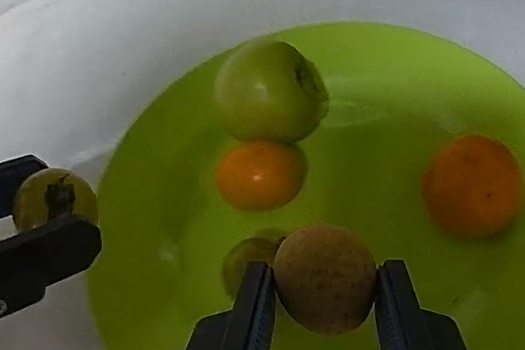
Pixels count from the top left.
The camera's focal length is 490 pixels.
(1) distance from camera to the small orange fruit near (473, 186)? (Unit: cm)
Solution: roughly 17.8 centimeters
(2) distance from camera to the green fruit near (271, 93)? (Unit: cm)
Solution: roughly 20.6 centimeters
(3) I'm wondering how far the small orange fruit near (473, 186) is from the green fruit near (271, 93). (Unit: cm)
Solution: roughly 9.2 centimeters
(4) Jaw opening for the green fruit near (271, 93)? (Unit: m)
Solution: roughly 0.052 meters
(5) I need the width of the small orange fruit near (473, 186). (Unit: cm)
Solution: roughly 3.9 centimeters
